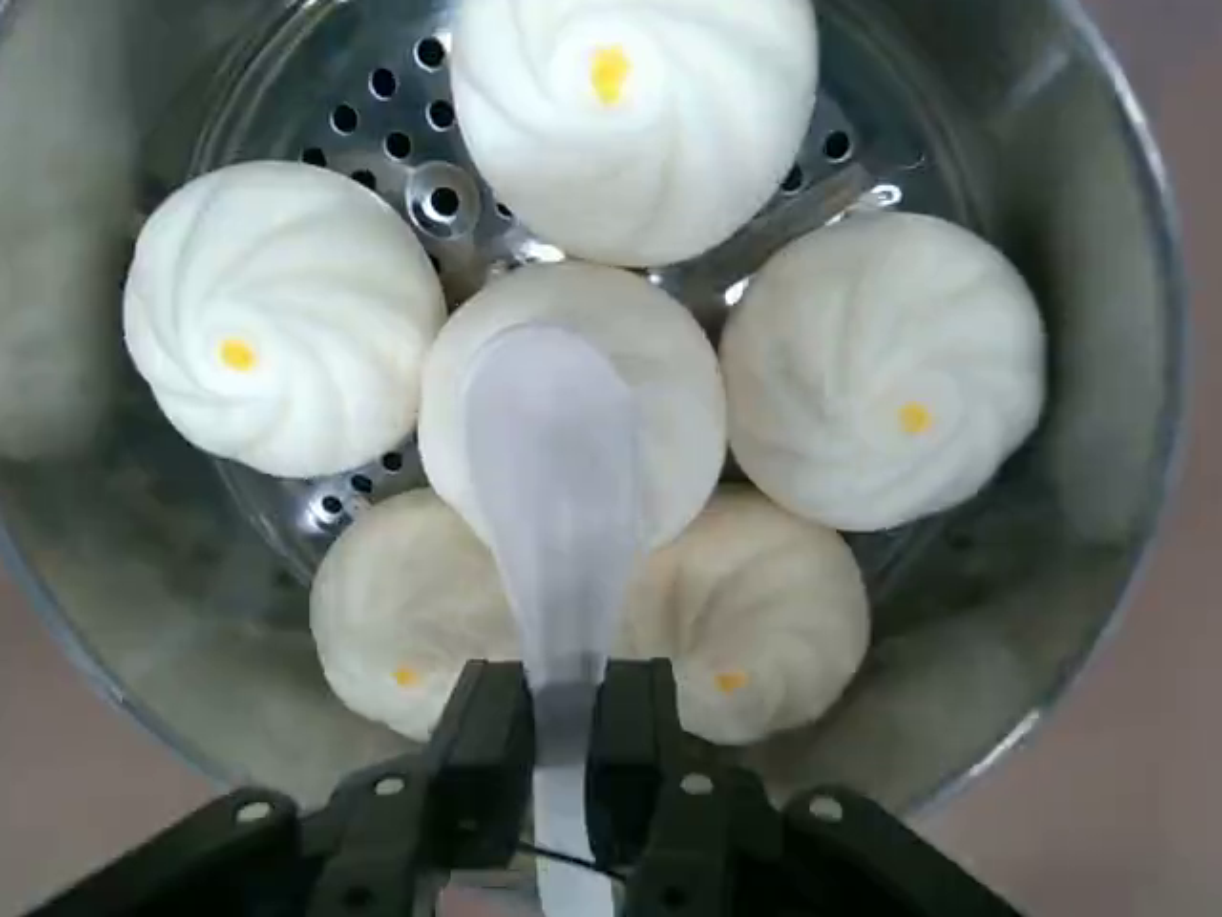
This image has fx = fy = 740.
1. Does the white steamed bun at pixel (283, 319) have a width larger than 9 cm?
No.
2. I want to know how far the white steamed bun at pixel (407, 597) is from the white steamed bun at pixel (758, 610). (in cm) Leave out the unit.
9.4
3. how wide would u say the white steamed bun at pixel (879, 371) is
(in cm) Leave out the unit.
7.1
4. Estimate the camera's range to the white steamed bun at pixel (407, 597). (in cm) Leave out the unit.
20.0
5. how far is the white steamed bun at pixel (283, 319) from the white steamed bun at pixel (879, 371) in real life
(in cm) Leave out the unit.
13.2
